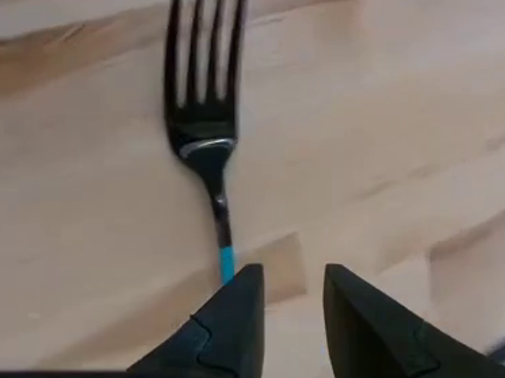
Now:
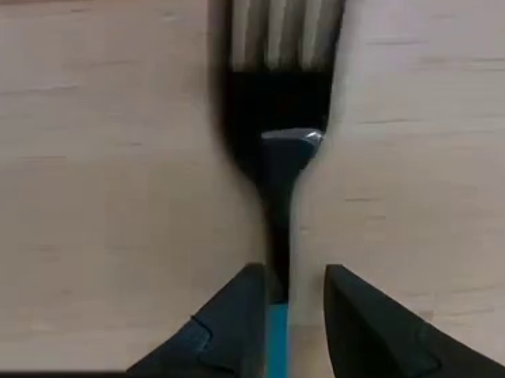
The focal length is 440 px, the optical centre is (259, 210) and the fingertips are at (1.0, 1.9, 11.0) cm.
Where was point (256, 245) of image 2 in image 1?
[206, 220]
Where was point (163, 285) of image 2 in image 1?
[131, 260]
